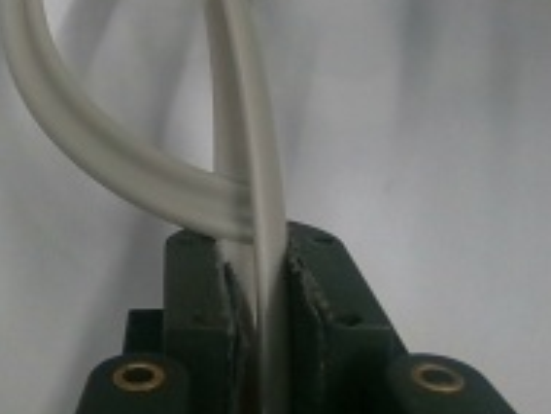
1. What depth would a depth sensor at the camera report for the spot at column 196, row 21 in cm? Leave out the unit.
16.8
2. Where along the depth axis is the spot at column 348, row 333, counting from the camera in cm? Leave out the unit.
7.1
3. Between the spot at column 120, row 389 and the spot at column 62, row 33, what's the distance in cm? Leave out the unit.
12.2
4. What's the camera's distance to the spot at column 237, row 190 in cm? Leave out the unit.
8.9
